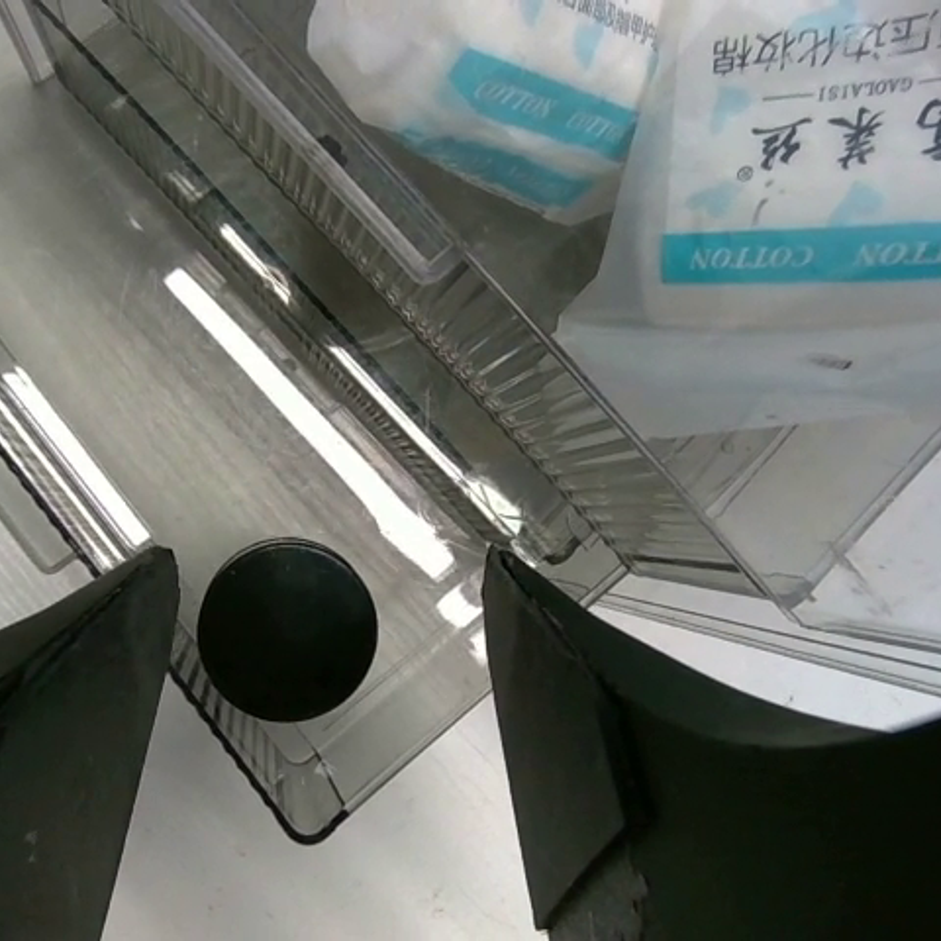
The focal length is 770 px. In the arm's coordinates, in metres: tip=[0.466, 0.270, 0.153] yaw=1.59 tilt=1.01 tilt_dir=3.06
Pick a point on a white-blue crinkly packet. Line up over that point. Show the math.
White-blue crinkly packet: at (514, 93)
Spot straight below the gripper: (309, 567)
Gap right in the image ≈ 0.026 m
Gap up in the image ≈ 0.079 m
Image right, in the arm's axes = (cos(yaw), sin(yaw)) = (cos(1.59), sin(1.59)) = (-0.019, 1.000)
Image up, in the arm's axes = (-sin(yaw), cos(yaw)) = (-1.000, -0.019)
Move = gap right × image right + gap up × image up = 0.026 × (-0.019, 1.000) + 0.079 × (-1.000, -0.019) = (-0.079, 0.024) m
Target = tip + move = (0.466, 0.270) + (-0.079, 0.024) = (0.387, 0.294) m
Length of the move = √((-0.079)² + 0.024²) = 0.083 m
Lined up already (within 0.02 m)? 0.083 ≥ 0.02, so no
